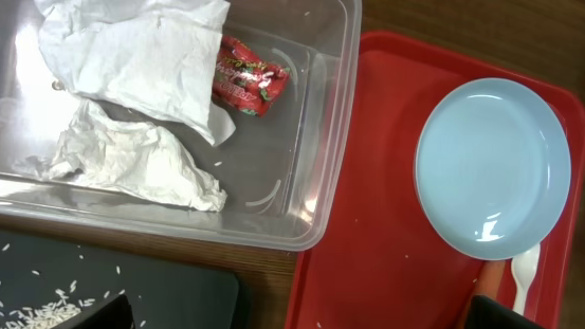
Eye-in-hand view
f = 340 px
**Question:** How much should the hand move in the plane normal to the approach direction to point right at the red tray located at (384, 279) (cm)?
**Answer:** Aligning the claw with the red tray located at (384, 279) in gripper coordinates takes 8.3 centimeters to the right and 15.9 centimeters down.

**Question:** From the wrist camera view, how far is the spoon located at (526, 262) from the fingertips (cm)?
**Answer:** Around 36.9 centimeters, I'd say.

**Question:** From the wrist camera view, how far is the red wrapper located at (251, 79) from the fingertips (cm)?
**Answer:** Around 24.3 centimeters, I'd say.

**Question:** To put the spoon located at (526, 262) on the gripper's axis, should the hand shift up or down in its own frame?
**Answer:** In the gripper's own frame, pointing straight at the spoon located at (526, 262) requires the gripper to move down.

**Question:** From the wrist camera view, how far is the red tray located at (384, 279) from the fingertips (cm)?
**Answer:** Around 26.9 centimeters, I'd say.

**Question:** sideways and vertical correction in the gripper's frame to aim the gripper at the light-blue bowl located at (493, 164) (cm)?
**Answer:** Move 20.6 centimeters to the right and 6.3 centimeters down.

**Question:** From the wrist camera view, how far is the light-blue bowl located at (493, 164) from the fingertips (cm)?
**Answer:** Around 34.6 centimeters, I'd say.

